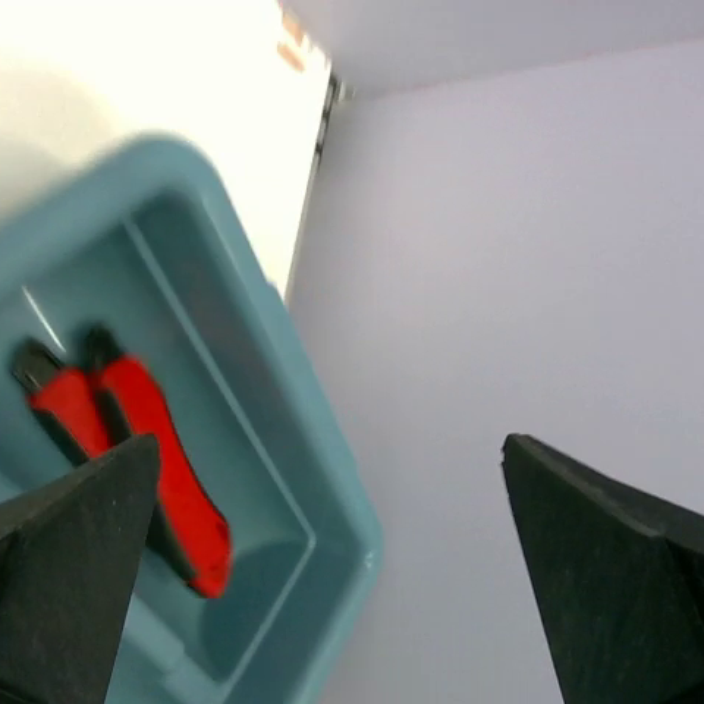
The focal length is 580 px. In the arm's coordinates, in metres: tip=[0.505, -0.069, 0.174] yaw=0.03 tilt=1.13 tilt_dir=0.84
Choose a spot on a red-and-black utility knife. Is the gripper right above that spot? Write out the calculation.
Red-and-black utility knife: at (90, 409)
Spot straight below the gripper: (6, 385)
Error right in the image ≈ 0.030 m
Error up in the image ≈ -0.014 m
Image right, in the arm's axes = (cos(yaw), sin(yaw)) = (cos(0.03), sin(0.03)) = (1.000, 0.030)
Image up, in the arm's axes = (-sin(yaw), cos(yaw)) = (-0.030, 1.000)
Move = error right × image right + error up × image up = 0.030 × (1.000, 0.030) + (-0.014) × (-0.030, 1.000) = (0.030, -0.013) m
Goal = tip + move = (0.505, -0.069) + (0.030, -0.013) = (0.535, -0.082) m
Length of the move = √(0.030² + (-0.013)²) = 0.033 m
Lined up (within 0.02 m)? 0.033 ≥ 0.02, so no
